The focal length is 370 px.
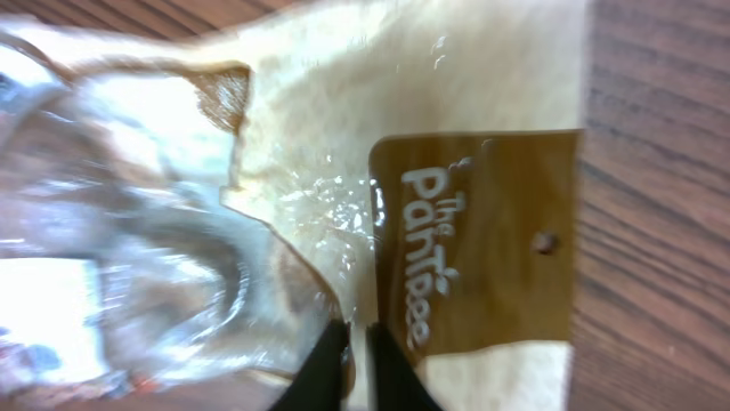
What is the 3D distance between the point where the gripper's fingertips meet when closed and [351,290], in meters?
0.034

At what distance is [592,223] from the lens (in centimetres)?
11.6

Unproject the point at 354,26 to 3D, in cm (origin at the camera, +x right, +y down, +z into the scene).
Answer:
(-0.2, -5.7, 11.8)

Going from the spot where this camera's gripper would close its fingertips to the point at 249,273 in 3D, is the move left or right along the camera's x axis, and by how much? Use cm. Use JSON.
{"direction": "left", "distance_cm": 4.1}

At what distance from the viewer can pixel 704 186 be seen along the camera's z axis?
108mm

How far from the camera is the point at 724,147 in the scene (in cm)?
10.5

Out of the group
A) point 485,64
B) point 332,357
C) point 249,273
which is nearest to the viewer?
point 332,357

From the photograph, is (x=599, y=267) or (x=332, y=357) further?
(x=599, y=267)

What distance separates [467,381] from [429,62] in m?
0.111

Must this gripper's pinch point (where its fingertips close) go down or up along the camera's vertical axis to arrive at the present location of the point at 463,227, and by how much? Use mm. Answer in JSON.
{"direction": "up", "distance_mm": 27}

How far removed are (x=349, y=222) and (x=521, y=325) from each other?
0.229 feet

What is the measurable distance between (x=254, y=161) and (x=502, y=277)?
0.093 metres

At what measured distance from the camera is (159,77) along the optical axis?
131mm

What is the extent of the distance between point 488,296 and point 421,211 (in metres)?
0.037

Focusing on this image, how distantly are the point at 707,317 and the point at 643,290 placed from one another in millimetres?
20

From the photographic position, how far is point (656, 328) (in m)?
0.118

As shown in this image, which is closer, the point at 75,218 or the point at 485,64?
the point at 485,64

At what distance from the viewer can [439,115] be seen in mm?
119

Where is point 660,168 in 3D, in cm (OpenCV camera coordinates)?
(8.9, -1.1, 10.9)

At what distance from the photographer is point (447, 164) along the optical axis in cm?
12.0

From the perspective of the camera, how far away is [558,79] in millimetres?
110

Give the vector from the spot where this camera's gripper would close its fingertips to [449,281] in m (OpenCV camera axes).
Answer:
(0.030, -0.009, 0.030)

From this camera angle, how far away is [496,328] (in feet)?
0.421

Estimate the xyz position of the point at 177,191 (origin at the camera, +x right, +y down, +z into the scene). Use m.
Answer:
(-0.066, -0.005, 0.133)

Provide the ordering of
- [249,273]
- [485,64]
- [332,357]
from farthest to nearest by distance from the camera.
[249,273], [485,64], [332,357]

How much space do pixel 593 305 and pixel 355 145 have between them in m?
0.095

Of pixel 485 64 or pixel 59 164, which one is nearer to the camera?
pixel 485 64
